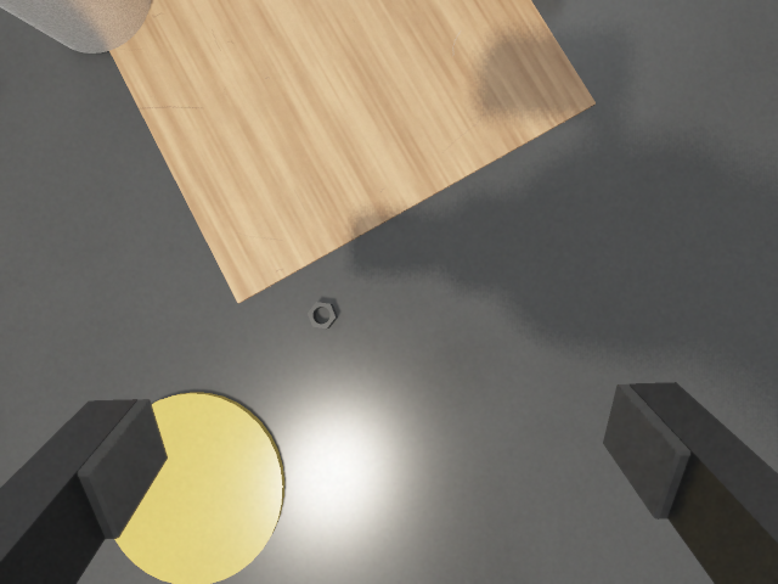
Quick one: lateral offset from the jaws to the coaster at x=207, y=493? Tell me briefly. For the coaster: 9.0 cm left.
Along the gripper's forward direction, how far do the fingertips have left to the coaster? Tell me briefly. Close to 8.8 cm.
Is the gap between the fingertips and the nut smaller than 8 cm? no
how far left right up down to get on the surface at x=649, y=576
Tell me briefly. Roughly 12.7 cm right and 14.7 cm down.
